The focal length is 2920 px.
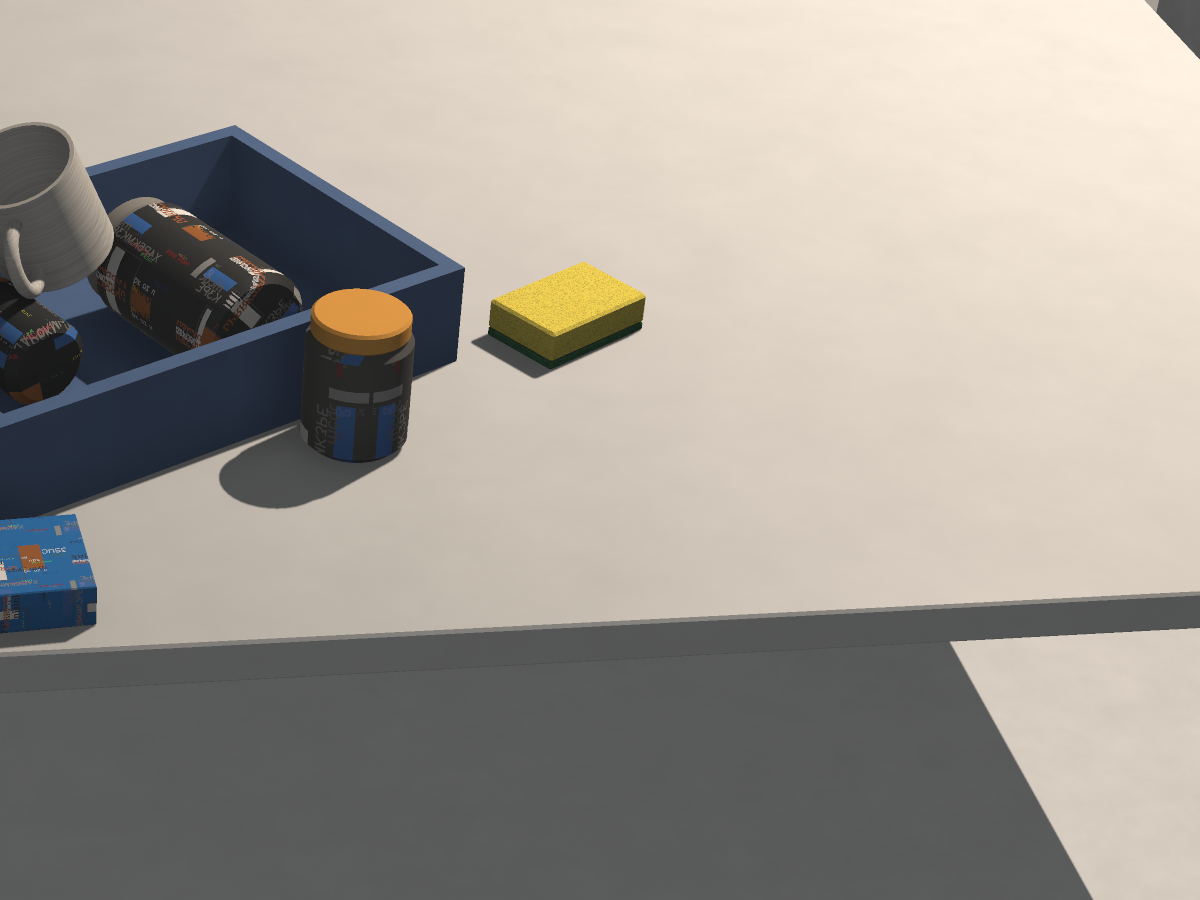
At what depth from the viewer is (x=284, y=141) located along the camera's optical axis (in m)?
2.322

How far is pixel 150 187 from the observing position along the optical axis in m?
2.120

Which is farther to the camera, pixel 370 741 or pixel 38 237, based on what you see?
pixel 370 741

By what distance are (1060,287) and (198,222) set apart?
0.676 m

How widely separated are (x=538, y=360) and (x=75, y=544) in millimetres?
422

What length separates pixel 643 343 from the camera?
2106mm

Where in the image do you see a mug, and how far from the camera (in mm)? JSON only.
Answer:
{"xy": [51, 220], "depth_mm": 1928}

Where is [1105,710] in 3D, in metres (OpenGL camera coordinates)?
(0.536, -0.276, -3.098)

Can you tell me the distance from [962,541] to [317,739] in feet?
3.742

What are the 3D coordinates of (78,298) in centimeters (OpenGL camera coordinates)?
(-37.0, 10.7, -207.0)

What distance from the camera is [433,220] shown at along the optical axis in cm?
223.4

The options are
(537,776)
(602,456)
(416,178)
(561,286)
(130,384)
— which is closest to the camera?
(130,384)

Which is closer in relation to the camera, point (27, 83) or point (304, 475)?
point (304, 475)

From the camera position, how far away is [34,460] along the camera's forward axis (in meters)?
1.814

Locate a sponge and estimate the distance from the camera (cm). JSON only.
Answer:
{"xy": [566, 315], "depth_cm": 206.9}

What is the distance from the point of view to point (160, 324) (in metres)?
1.971

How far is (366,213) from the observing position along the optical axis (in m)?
2.071

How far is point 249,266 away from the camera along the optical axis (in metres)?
1.957

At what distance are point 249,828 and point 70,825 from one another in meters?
0.168
